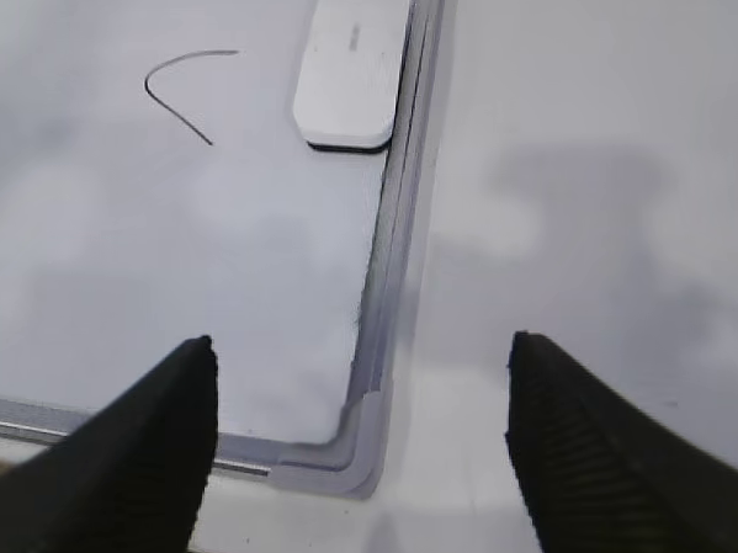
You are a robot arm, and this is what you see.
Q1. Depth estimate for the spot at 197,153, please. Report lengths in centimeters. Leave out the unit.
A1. 39.3

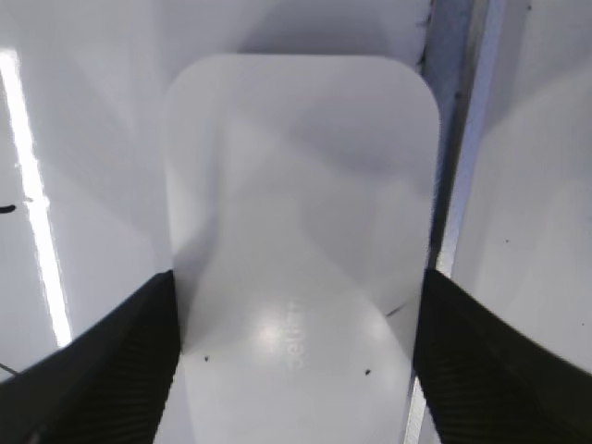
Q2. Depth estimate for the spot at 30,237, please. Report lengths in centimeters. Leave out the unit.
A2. 15.1

